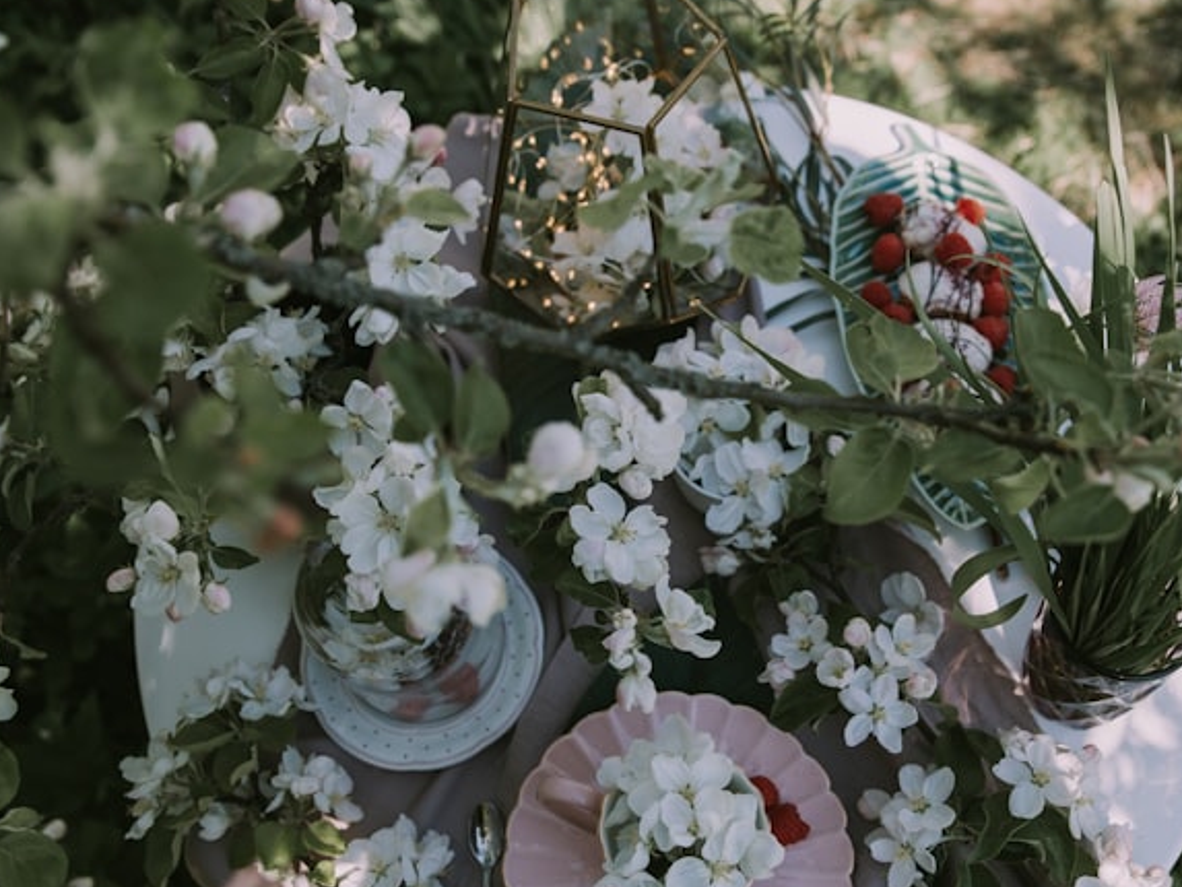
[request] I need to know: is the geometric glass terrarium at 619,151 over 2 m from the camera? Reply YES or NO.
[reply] NO
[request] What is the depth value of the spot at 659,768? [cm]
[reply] approximately 85.0 cm
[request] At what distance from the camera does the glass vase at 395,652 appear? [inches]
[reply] approximately 37.0 in
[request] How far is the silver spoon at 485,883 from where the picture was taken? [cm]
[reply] approximately 100.0 cm
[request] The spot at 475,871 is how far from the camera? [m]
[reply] approximately 1.019 m
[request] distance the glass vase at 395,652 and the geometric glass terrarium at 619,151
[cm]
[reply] approximately 38.6 cm
